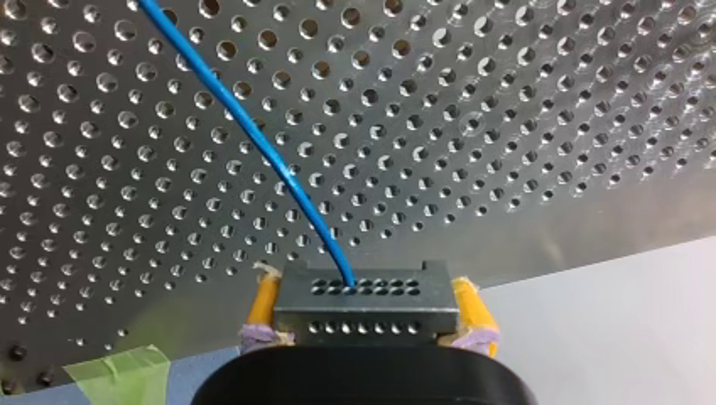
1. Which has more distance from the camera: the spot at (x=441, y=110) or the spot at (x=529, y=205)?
the spot at (x=529, y=205)
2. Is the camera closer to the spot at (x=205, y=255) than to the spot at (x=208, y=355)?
yes
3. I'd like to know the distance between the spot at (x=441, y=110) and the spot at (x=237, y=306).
18.5cm
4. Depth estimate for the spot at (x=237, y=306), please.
34.0cm
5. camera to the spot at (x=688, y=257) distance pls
35.3cm
